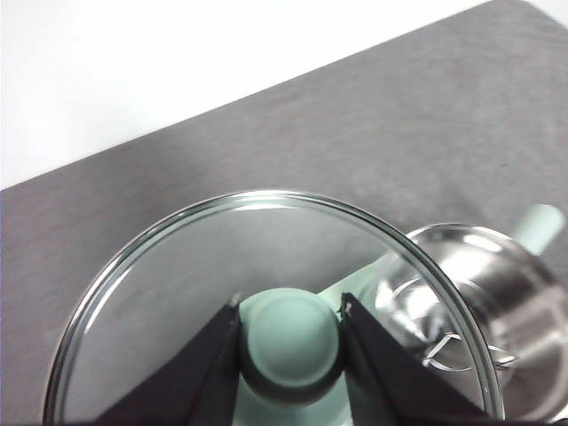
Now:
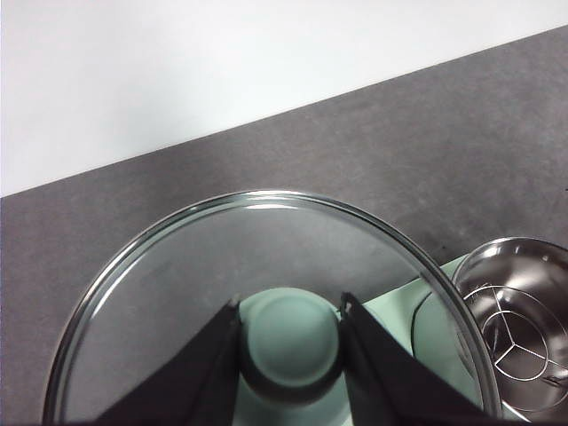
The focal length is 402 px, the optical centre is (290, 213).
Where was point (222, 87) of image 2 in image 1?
[132, 89]
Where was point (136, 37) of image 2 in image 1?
[16, 42]
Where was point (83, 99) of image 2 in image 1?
out of view
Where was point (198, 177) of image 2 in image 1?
[118, 189]
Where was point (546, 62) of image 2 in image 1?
[476, 38]
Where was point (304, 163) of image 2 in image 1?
[235, 163]
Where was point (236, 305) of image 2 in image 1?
on the gripper
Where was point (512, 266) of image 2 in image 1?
[444, 253]
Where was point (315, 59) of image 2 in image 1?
[233, 52]
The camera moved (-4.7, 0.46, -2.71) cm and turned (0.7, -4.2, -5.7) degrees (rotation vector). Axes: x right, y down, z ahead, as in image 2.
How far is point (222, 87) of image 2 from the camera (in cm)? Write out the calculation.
Same point in image 1: (132, 89)
Lens distortion: small
Corrected for the turn = (132, 89) rotated by (-0.7, 4.2, 5.7) degrees = (178, 84)
Shift in x = 178 - 222 = -44 px
Pixels from centre = 178 - 290 = -112 px
Depth = (focal length * move right - pixels from centre * move ahead) / shift = (402 * (-4.7) - (-112) * (-2.71)) / (-44) = (-1889.4 - 303.52) / (-44) = -2192.92 / (-44) = 49.8 cm
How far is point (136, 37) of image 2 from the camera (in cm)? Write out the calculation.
Same point in image 1: (16, 42)
Lens distortion: small
Corrected for the turn = (16, 42) rotated by (-0.7, 4.2, 5.7) degrees = (75, 31)
Shift in x = 75 - 136 = -61 px
Pixels from centre = 75 - 290 = -215 px
Depth = (focal length * move right - pixels from centre * move ahead) / shift = (402 * (-4.7) - (-215) * (-2.71)) / (-61) = (-1889.4 - 582.65) / (-61) = -2472.05 / (-61) = 40.5 cm
